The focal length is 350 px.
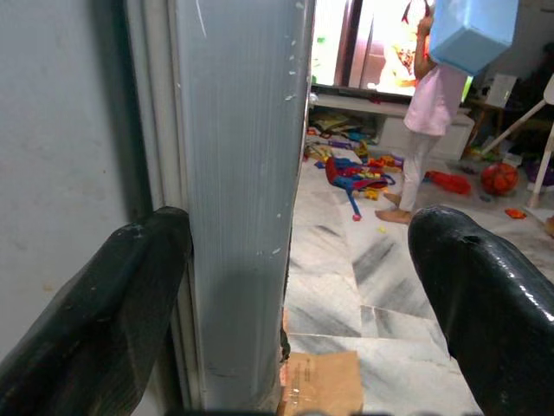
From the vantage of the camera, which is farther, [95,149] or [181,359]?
[181,359]

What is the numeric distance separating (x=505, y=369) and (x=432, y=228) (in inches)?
1.31

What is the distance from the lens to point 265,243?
0.322 ft

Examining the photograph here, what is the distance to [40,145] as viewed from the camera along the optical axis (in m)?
0.092

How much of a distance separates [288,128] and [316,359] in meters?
0.946

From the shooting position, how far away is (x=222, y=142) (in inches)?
3.35

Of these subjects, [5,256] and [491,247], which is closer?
[491,247]

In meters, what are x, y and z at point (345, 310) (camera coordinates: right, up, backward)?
(0.194, -0.301, -1.035)

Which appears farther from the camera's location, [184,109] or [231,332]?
[231,332]

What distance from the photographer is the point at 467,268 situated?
7.2 centimetres

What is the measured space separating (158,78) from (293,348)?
3.142 ft

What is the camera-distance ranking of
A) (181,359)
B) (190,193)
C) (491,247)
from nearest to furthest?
1. (491,247)
2. (190,193)
3. (181,359)

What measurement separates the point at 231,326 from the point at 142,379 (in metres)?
0.043

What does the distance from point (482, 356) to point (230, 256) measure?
6.5 cm

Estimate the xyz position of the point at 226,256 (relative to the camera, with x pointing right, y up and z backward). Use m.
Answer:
(-0.015, -0.014, -0.102)

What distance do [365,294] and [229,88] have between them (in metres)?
1.084

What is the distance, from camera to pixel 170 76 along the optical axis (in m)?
0.083

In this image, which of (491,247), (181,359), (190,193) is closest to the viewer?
(491,247)

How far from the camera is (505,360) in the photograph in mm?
63

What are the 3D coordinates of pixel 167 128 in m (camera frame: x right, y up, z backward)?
(-0.028, 0.020, -0.088)

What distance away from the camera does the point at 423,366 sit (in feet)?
3.095

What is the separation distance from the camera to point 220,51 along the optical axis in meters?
0.075

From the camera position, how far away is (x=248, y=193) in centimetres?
9.0
